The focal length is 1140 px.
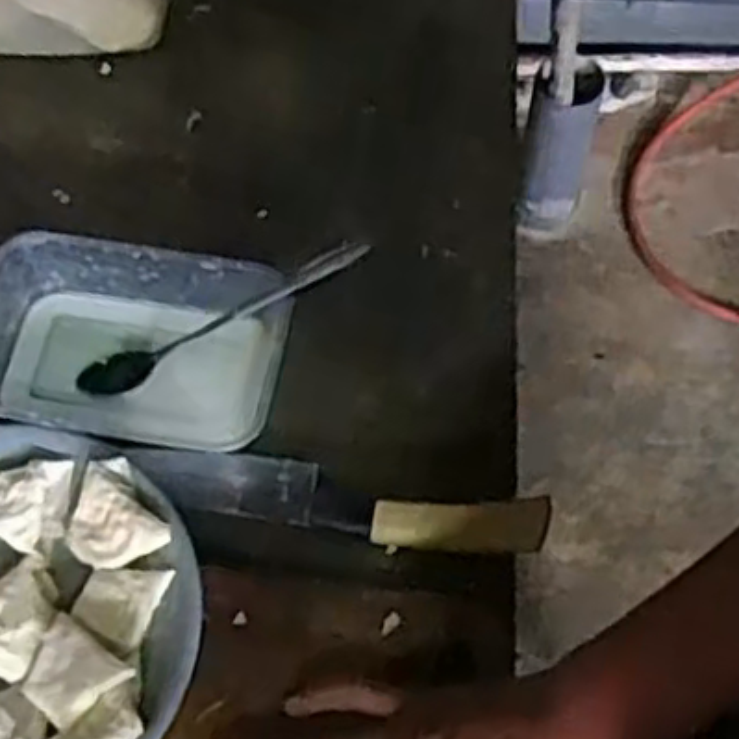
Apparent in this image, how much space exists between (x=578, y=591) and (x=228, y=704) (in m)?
0.936

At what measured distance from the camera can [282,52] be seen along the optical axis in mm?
833

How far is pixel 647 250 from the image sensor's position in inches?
67.04

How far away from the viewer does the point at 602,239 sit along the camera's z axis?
171.0 centimetres

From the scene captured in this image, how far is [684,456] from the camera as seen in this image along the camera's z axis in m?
1.518

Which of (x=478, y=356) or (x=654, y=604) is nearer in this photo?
(x=654, y=604)

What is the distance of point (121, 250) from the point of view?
65.6cm

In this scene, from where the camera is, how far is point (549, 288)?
65.66 inches

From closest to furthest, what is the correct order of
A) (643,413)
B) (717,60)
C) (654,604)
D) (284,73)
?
(654,604) → (284,73) → (643,413) → (717,60)

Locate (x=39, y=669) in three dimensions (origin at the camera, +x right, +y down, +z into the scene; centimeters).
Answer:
(-15.9, 14.4, 53.3)

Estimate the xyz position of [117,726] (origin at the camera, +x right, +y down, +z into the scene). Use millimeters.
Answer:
(-115, 163, 504)

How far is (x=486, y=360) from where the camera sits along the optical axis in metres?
0.677

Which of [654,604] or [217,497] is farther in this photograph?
[217,497]

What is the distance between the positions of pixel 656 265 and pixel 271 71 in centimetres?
98.2

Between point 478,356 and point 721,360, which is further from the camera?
point 721,360

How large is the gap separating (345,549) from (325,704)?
0.093 m

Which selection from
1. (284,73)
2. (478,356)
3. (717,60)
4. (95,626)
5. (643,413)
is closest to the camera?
(95,626)

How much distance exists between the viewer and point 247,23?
817 mm

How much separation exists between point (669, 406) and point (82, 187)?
1.039m

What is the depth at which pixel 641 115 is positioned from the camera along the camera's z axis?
1.807 metres

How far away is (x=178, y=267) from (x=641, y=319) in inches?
42.90

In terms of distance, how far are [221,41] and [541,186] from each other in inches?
36.66

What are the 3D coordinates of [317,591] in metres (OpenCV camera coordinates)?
(-0.027, 0.115, 0.579)
